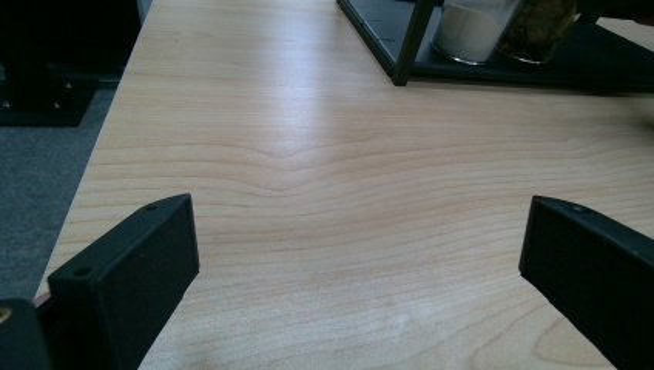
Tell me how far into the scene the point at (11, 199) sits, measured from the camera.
roughly 86 cm
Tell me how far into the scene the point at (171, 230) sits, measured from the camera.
roughly 8 cm
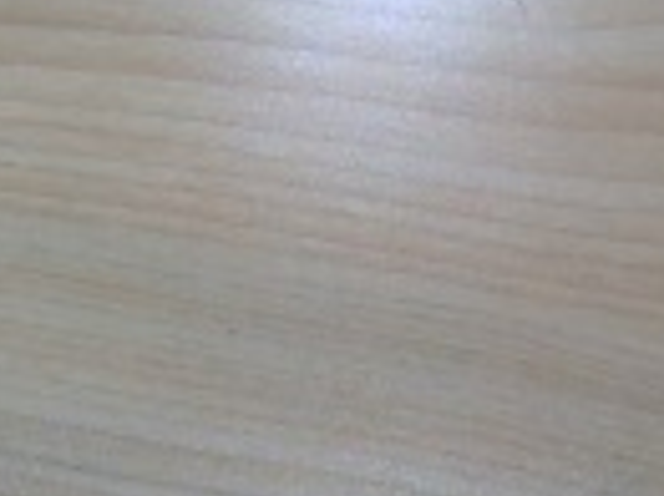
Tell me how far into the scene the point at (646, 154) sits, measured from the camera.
roughly 17 cm
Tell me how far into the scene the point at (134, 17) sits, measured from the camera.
roughly 17 cm
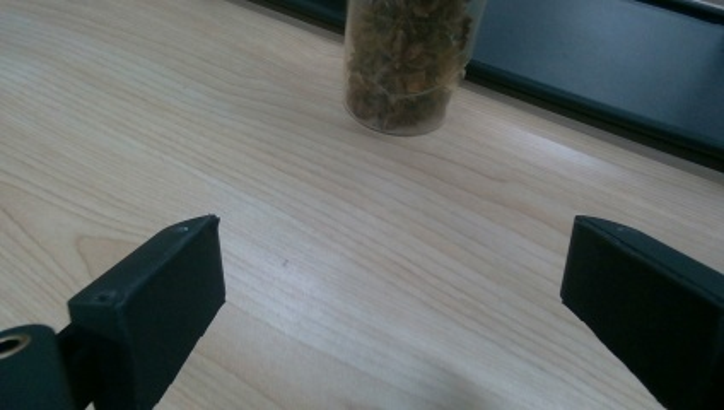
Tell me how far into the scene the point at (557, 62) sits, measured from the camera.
roughly 25 cm
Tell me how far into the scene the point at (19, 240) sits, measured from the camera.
roughly 15 cm
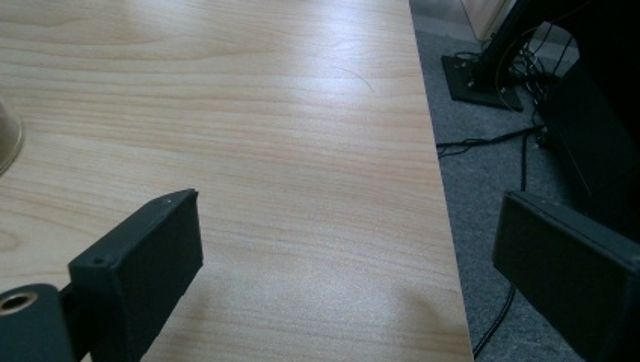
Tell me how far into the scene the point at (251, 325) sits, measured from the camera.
roughly 10 cm
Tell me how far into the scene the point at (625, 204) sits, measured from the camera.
roughly 84 cm
